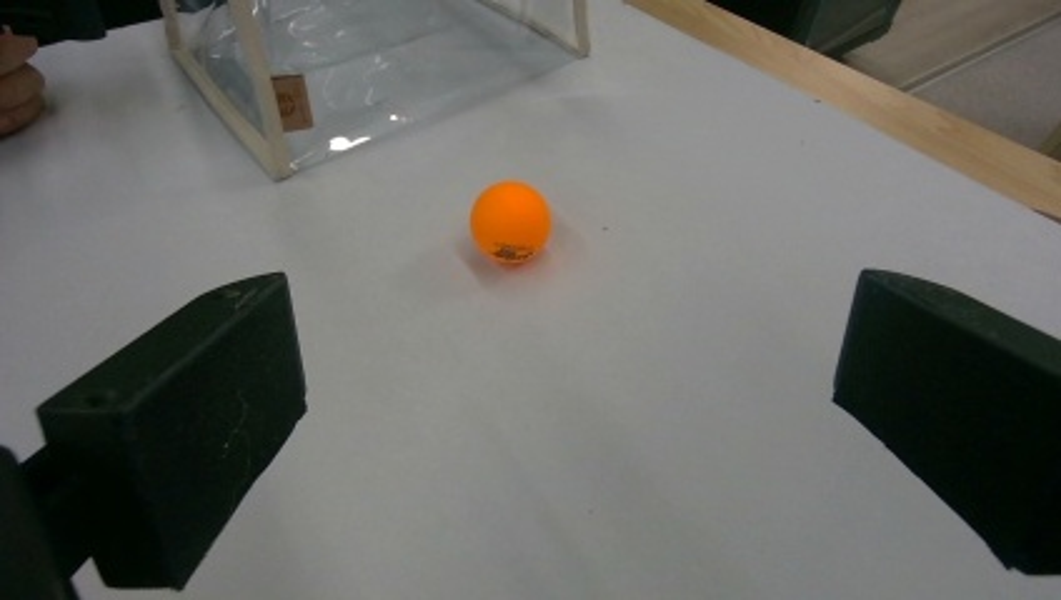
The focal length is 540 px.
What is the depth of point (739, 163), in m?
0.330
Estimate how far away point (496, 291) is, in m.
0.268
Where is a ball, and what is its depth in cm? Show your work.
Location: (511, 223)
Opposite edges: (511, 181), (511, 266)
Span in pixels = 266 - 181 = 85 px
Actual span ≈ 4.1 cm
Distance = focal length * actual span / span in pixels = 540 * 4.1 / 85 = 26.0 cm
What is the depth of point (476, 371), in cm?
23.9
